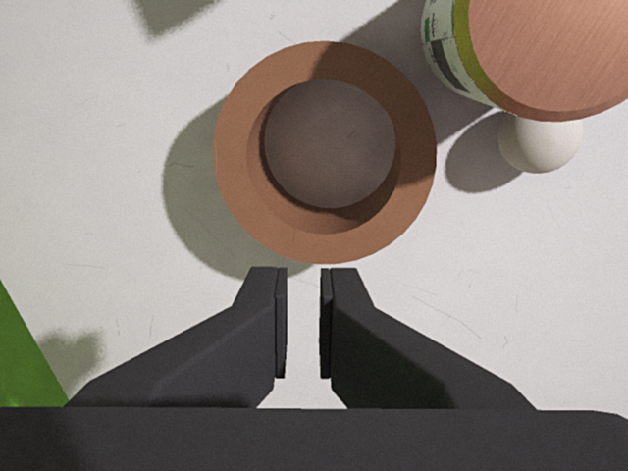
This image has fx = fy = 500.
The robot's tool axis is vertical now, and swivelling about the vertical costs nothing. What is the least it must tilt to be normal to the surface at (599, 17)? about 0°
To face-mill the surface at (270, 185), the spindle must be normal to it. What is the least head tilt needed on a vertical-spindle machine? about 90°
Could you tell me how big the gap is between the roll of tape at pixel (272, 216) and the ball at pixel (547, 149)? about 35 mm
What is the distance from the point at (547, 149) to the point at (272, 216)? about 138 mm
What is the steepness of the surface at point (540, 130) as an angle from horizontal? about 23°
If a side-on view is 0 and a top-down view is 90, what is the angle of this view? about 70°
